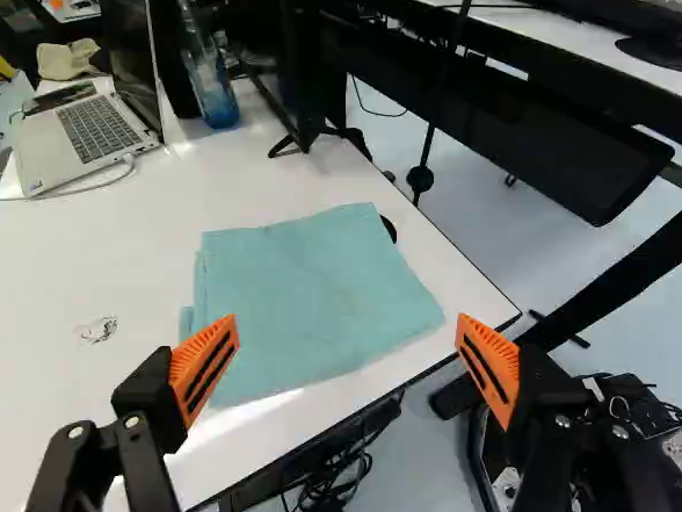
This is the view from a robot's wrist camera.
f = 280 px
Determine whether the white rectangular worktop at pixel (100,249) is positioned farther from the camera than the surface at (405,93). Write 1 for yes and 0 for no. 0
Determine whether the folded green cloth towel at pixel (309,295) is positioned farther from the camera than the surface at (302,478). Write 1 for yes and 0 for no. 0
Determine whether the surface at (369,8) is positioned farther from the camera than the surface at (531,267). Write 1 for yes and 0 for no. 0
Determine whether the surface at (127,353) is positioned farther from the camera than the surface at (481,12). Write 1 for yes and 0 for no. 0
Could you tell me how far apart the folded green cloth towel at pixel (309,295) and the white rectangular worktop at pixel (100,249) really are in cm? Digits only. 29.7
